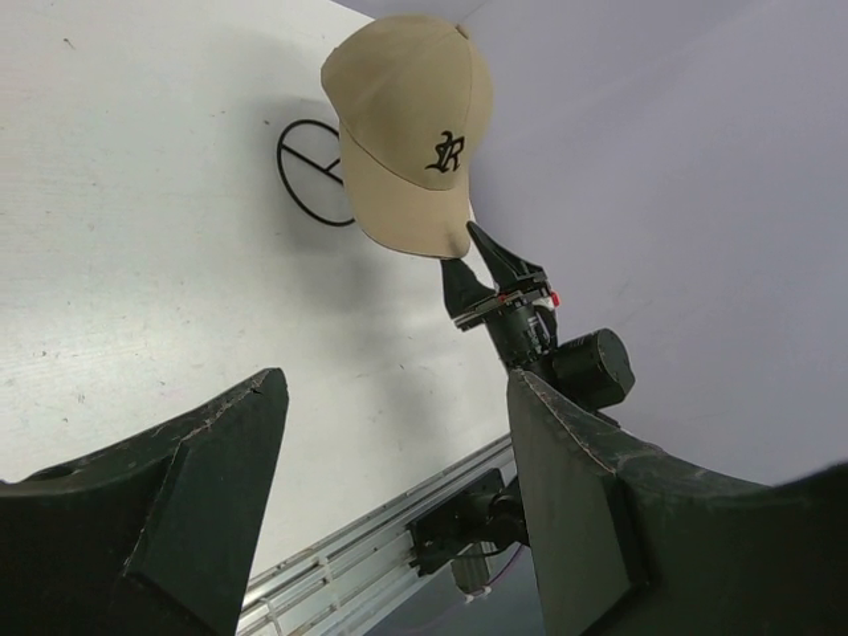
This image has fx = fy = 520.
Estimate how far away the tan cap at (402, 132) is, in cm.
53.1
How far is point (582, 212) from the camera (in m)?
0.84
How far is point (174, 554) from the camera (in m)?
0.08
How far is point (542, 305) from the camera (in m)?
0.58
